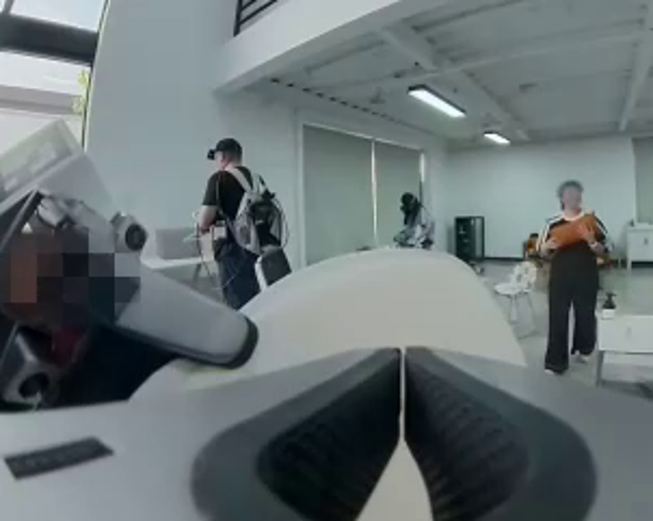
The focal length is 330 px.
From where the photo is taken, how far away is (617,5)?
4.195 feet

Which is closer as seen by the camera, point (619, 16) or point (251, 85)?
point (619, 16)

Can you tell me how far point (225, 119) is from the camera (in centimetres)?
329.8

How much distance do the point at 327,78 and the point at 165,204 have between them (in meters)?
2.243

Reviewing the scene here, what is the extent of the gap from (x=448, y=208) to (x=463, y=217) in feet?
1.090

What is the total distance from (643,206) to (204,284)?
261.84 inches

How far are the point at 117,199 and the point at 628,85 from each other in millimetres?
5712

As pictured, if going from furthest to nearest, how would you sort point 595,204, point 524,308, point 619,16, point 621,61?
point 595,204 → point 524,308 → point 621,61 → point 619,16

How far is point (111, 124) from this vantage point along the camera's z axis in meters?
2.544

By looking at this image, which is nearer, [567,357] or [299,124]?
[567,357]

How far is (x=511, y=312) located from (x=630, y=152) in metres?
3.695

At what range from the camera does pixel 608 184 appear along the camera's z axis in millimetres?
4150

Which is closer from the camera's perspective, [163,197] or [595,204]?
[163,197]

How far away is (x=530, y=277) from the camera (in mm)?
3031

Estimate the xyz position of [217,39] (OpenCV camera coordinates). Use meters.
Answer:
(-1.288, -2.279, 3.005)

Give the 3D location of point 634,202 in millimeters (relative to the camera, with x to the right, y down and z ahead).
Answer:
(5129, -737, 3917)

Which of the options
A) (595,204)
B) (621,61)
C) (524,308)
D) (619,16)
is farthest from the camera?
(595,204)

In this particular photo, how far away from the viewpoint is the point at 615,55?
1950 millimetres

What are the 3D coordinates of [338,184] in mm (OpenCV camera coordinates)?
(158, -1114, 4774)

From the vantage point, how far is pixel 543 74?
8.842ft

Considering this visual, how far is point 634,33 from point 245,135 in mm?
3916

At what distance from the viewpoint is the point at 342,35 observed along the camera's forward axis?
1934 mm

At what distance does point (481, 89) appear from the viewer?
126.84 inches
